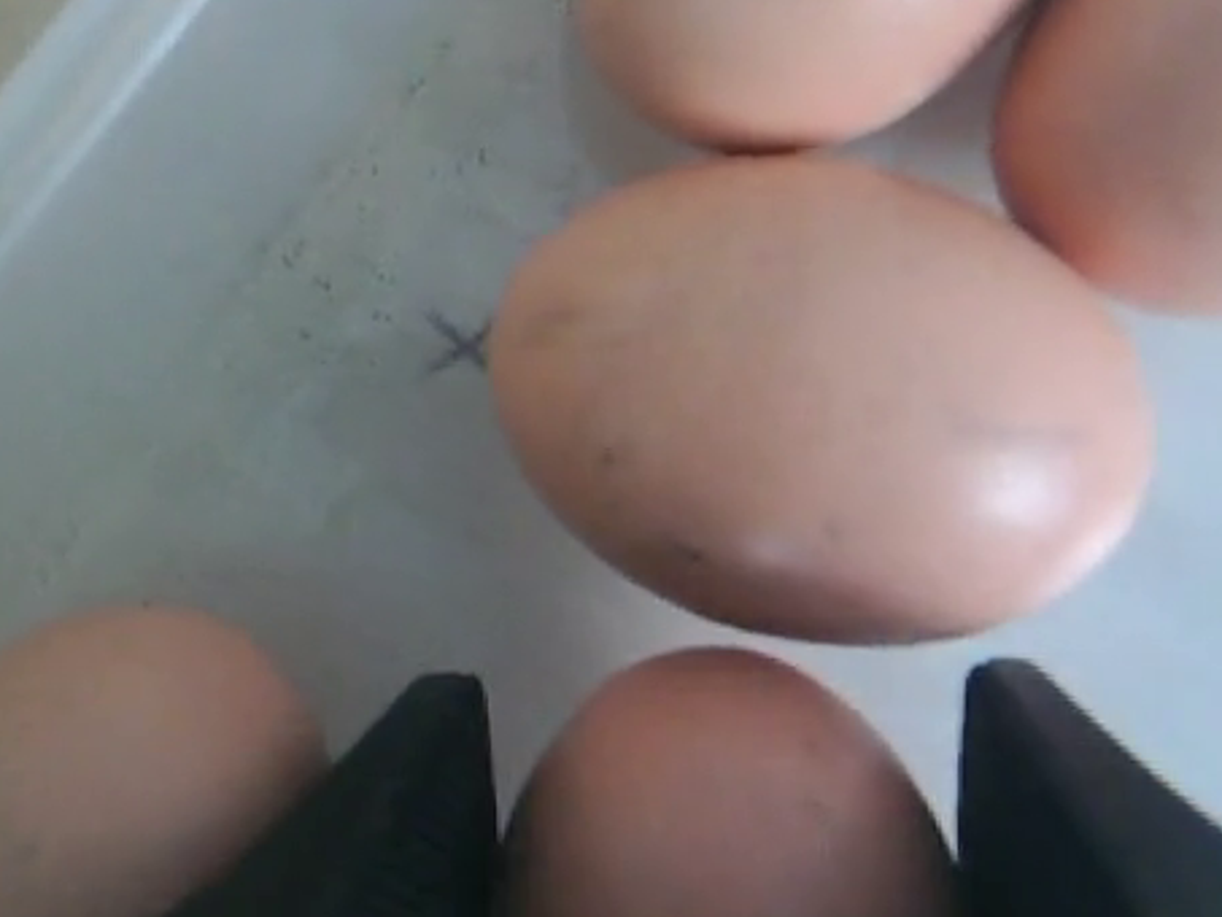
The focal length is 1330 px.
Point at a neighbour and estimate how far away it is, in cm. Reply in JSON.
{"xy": [818, 400], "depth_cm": 10.5}
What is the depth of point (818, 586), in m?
0.11
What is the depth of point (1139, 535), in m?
0.15
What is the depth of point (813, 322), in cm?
10.5
